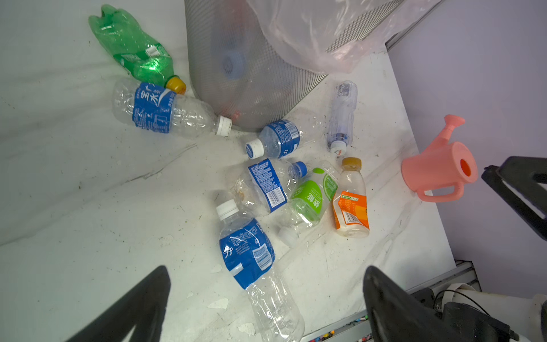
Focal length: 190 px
Input: Quick one: depth of the bottle at x=147, y=106 (m)? Answer in a sentence.
Output: The depth of the bottle at x=147, y=106 is 0.267 metres.
Input: Can you estimate how wide the bottle at x=147, y=106 actually is (m)? Answer in a sentence.
Output: The real width of the bottle at x=147, y=106 is roughly 0.056 metres.
Input: Please report the distance between the lens and the pink watering can. (Unit: m) Answer in a sentence.
Output: The distance between the lens and the pink watering can is 0.445 metres.
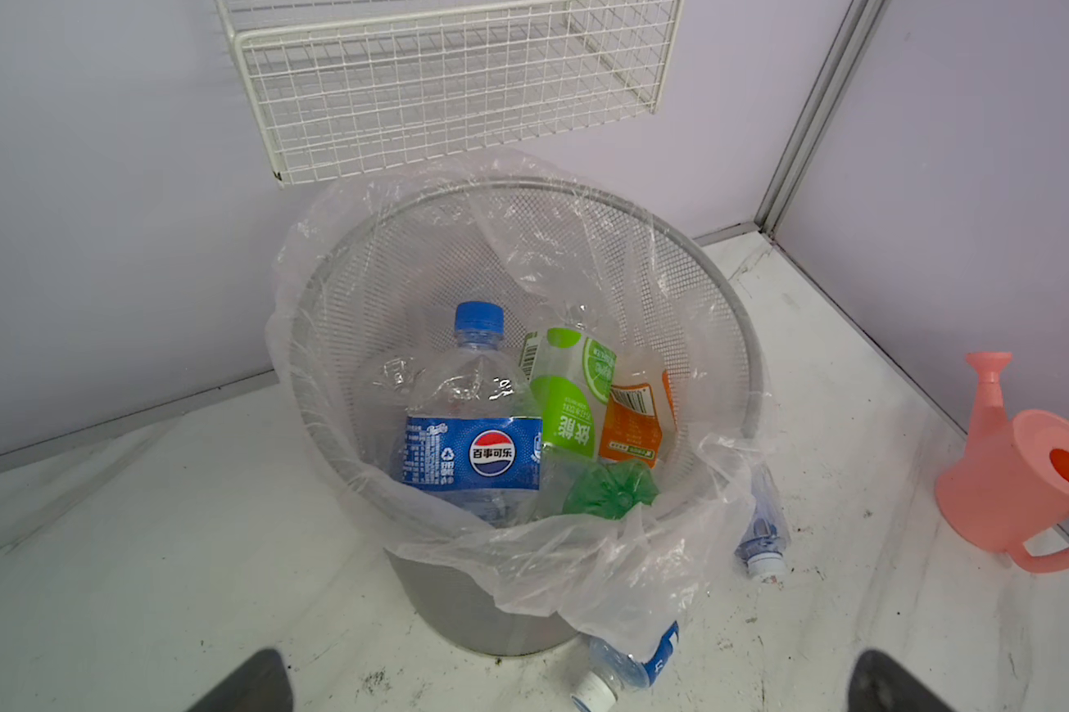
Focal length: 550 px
Input: Quick one: depth of the blue label at x=460, y=453 (m)? Answer in a sentence.
Output: The depth of the blue label at x=460, y=453 is 0.331 metres.
Input: Please report the distance between the lens and the pink watering can. (Unit: m) Answer in a sentence.
Output: The distance between the lens and the pink watering can is 0.524 metres.
